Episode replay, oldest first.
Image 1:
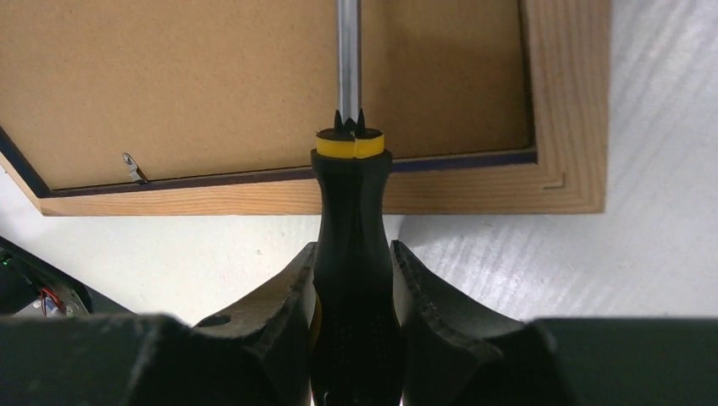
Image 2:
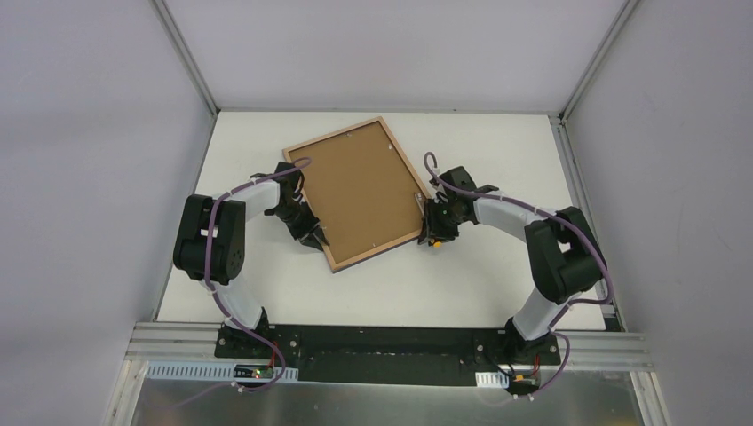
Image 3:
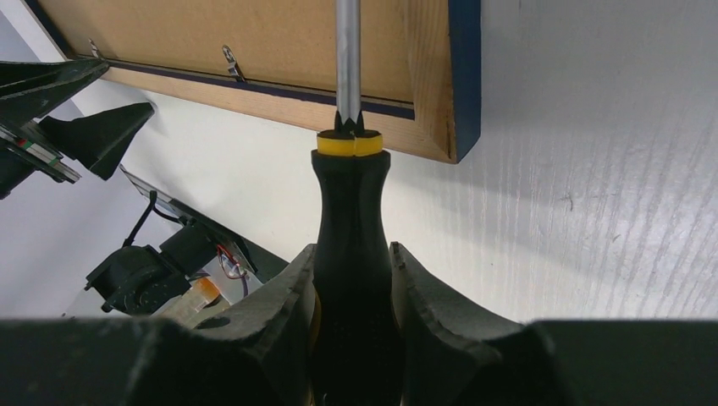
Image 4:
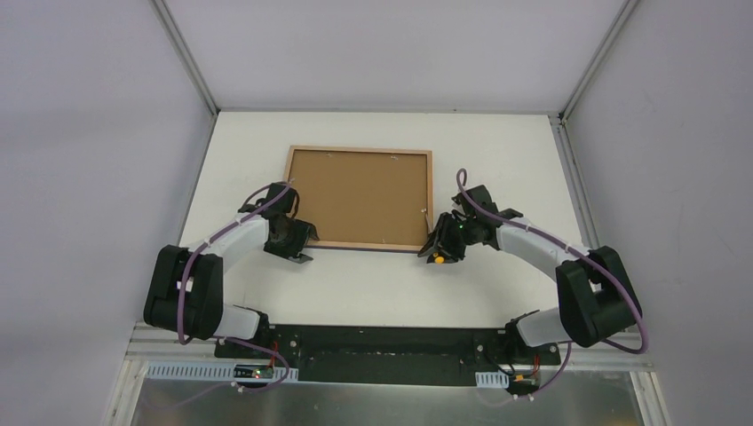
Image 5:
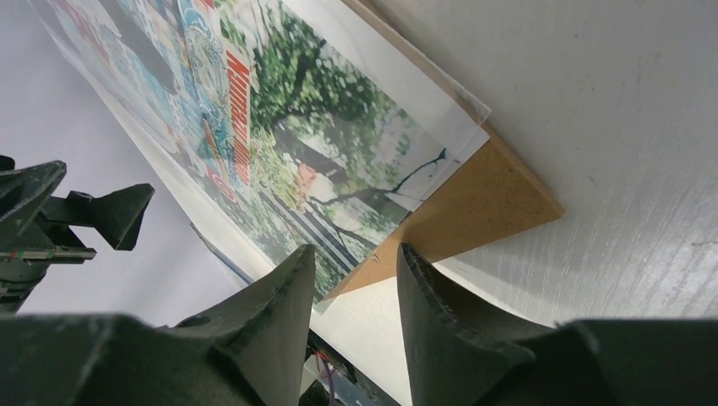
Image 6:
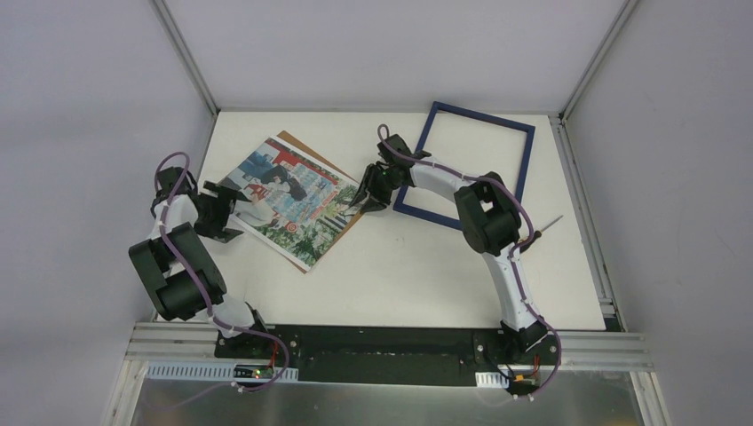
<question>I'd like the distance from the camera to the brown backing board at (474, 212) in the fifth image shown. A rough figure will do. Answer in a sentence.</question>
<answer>The camera is separated from the brown backing board at (474, 212) in the fifth image shown by 11 centimetres.</answer>
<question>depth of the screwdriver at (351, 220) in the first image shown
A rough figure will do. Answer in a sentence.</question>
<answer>Looking through the camera, the screwdriver at (351, 220) in the first image shown is about 11 centimetres away.</answer>
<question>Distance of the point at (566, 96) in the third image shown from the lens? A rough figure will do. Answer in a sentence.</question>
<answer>The point at (566, 96) in the third image shown appears at a camera distance of 11 centimetres.</answer>
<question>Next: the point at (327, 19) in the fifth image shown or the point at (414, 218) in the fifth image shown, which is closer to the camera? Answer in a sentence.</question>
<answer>Between the point at (414, 218) in the fifth image shown and the point at (327, 19) in the fifth image shown, the nearer to the camera turns out to be the point at (327, 19) in the fifth image shown.</answer>
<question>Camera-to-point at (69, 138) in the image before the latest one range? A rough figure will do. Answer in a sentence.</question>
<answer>From where the picture was taken, the point at (69, 138) in the image before the latest one is about 50 centimetres away.</answer>
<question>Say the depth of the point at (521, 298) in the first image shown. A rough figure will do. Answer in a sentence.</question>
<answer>The camera depth at the point at (521, 298) in the first image shown is 14 centimetres.</answer>
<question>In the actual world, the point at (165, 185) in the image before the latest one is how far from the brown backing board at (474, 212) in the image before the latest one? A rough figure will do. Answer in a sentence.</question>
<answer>Going straight from the point at (165, 185) in the image before the latest one to the brown backing board at (474, 212) in the image before the latest one covers 62 centimetres.</answer>
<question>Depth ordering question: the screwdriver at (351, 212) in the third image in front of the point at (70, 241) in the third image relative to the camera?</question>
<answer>yes</answer>
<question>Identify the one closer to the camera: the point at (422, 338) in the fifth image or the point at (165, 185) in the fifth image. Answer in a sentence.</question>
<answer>In the depth comparison of the point at (422, 338) in the fifth image and the point at (165, 185) in the fifth image, the closer one is the point at (422, 338) in the fifth image.</answer>
